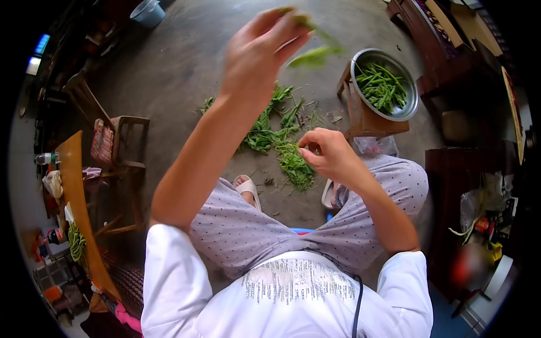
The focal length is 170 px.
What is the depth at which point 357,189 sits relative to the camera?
237 mm

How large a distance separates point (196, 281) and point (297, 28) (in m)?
0.336

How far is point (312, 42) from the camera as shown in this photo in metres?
0.735

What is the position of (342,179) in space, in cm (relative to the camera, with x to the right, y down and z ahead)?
(10.4, 1.4, 24.4)

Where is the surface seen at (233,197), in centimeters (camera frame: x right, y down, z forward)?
(-10.8, 7.8, 46.2)

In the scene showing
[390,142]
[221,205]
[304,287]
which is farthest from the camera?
[390,142]

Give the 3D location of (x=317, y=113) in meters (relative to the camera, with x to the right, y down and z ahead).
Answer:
(0.214, -0.263, 0.774)

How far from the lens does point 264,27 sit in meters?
0.140

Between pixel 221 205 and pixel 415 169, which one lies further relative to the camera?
pixel 221 205

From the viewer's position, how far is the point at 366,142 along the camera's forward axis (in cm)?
69.7

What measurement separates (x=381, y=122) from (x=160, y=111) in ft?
3.720

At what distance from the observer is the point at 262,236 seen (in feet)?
1.491

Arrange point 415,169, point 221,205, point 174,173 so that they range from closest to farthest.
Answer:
point 174,173 → point 415,169 → point 221,205

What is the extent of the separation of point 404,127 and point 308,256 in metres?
0.534

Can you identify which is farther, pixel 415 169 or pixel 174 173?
pixel 415 169

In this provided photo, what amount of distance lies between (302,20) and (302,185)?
714mm

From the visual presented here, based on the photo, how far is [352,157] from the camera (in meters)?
0.246

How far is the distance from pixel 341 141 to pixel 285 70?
70.8 centimetres

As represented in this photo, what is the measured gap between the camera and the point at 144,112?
35.27 inches

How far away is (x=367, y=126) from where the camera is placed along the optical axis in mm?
489

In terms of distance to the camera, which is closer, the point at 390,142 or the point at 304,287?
the point at 304,287

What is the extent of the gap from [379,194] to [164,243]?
0.317 meters

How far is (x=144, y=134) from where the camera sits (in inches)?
34.85
